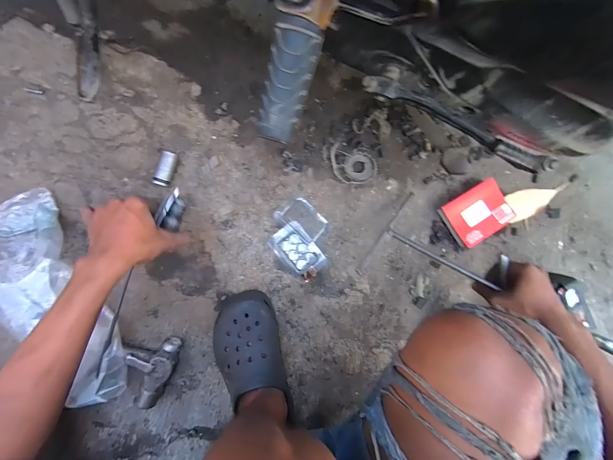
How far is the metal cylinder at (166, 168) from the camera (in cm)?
48.7
